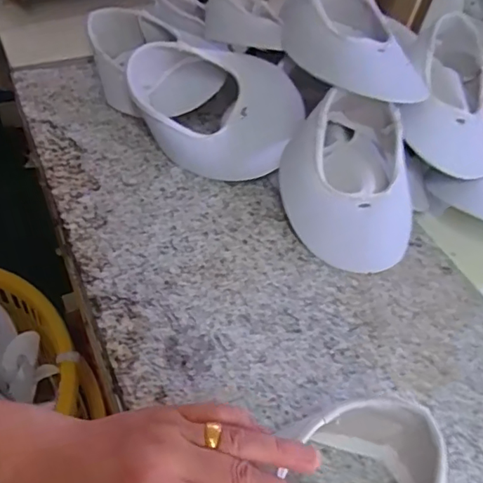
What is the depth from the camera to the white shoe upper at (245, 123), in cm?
49.2
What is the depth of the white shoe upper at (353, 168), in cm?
45.3
